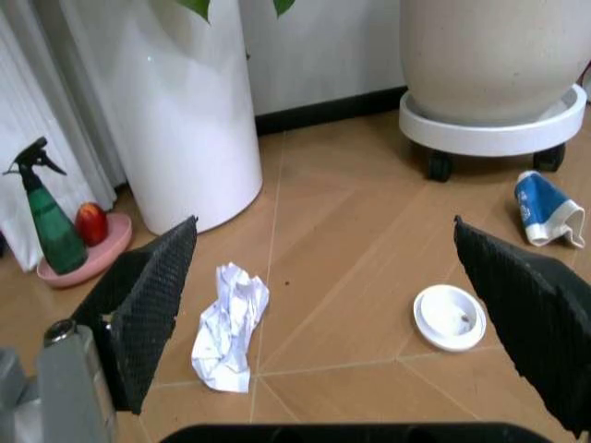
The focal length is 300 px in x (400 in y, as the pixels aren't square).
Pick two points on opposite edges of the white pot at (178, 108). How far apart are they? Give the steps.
Actual size ≈ 32.1 cm
Edge pixels: (106, 118), (250, 99)
Size in pixels = √((250 - 106)² + (118 - 99)²) = 145 px
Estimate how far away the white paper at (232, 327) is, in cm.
47.3
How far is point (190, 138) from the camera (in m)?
0.644
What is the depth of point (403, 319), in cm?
46.0
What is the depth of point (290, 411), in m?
0.392
